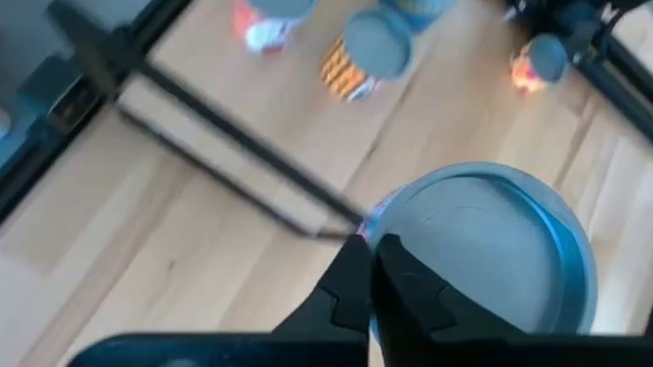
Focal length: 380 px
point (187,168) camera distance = 35 cm
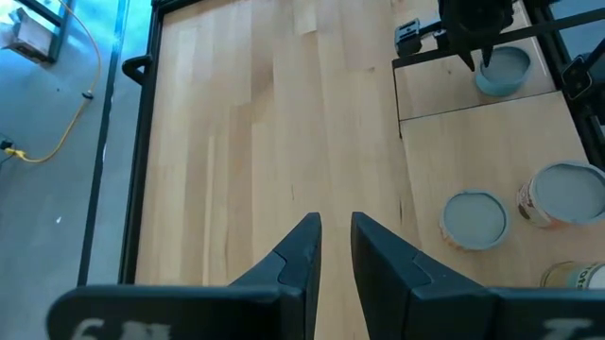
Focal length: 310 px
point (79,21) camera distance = 254 cm
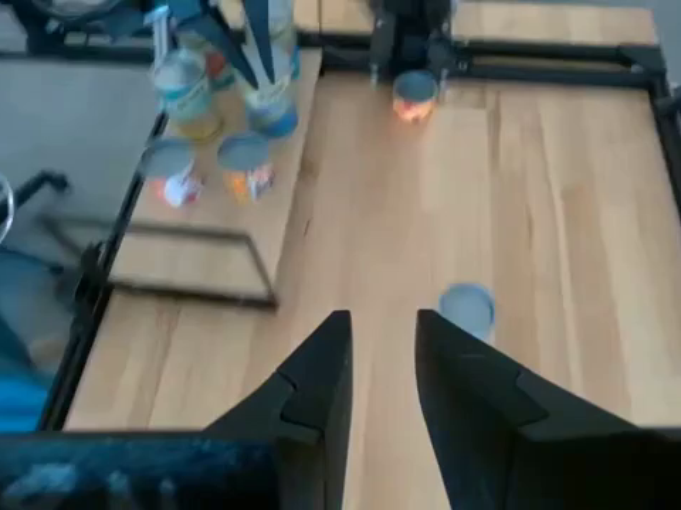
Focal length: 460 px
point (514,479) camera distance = 6 cm
